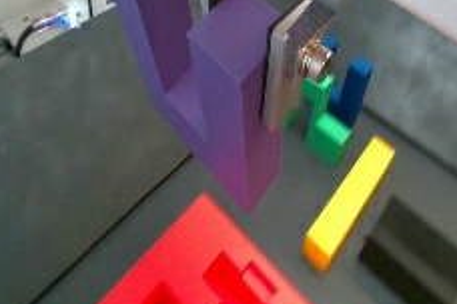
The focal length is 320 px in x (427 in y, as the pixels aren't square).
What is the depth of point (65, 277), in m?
0.409
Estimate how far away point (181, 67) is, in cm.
20.3
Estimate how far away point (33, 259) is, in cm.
38.6
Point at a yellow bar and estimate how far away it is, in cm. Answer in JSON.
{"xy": [325, 235], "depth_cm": 41.7}
